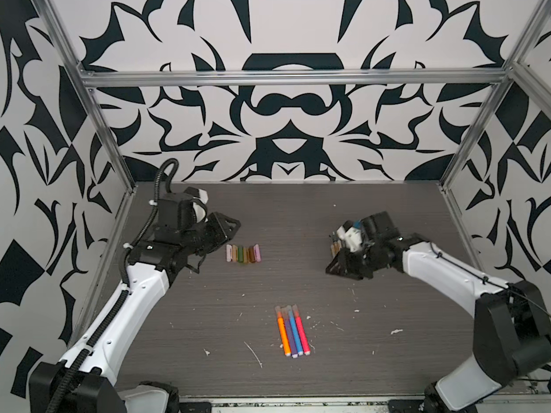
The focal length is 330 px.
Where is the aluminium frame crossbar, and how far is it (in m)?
(191, 76), 0.958 m
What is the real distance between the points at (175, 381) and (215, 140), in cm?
73.9
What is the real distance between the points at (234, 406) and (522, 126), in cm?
103.3
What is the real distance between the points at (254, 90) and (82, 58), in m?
0.48
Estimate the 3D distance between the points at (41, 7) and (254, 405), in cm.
107.3
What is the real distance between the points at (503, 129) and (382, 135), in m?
0.34
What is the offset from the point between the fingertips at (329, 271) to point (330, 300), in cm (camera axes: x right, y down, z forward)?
1.1, 9.1, 5.3
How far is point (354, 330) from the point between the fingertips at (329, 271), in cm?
17.1
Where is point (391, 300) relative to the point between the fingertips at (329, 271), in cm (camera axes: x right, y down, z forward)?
18.3, 8.9, 5.0
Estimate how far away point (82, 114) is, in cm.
101.2
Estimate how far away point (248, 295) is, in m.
0.95
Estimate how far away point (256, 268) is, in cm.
101.1
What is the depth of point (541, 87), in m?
0.83
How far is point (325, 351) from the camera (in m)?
0.85
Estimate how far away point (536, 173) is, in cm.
85.3
